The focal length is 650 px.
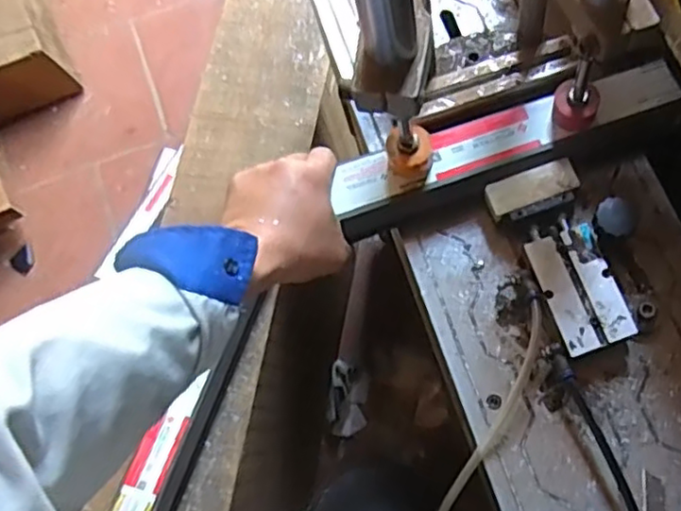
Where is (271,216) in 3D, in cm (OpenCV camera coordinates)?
(-5.3, -3.2, 55.5)

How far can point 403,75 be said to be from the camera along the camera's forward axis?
1.455ft

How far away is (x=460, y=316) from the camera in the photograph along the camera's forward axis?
1.904 feet

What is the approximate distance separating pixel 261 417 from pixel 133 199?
96.0 centimetres

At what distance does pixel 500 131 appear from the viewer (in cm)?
59.1

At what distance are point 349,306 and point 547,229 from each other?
1022 millimetres

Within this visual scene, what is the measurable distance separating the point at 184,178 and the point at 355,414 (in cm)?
67.0

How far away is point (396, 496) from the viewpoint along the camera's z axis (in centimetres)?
78.9

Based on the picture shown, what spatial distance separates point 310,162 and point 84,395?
272 mm

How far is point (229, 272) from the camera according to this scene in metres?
0.489

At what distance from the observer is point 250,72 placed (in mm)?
1129

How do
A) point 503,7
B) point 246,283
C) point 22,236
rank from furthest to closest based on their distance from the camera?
point 22,236
point 503,7
point 246,283

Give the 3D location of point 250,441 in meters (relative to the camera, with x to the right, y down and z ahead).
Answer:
(-0.121, 0.268, 0.973)

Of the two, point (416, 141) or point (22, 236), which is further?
point (22, 236)

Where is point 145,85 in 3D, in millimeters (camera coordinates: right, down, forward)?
(-502, -456, 1881)

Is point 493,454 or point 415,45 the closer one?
point 415,45

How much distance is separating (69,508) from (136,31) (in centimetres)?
176.8

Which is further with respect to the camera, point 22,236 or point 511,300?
point 22,236

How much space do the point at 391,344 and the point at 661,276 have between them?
3.535ft

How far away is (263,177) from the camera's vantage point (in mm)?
576

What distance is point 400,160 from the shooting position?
1.890 feet

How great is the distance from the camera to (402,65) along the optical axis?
444mm

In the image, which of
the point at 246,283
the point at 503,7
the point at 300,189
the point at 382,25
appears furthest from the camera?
the point at 503,7
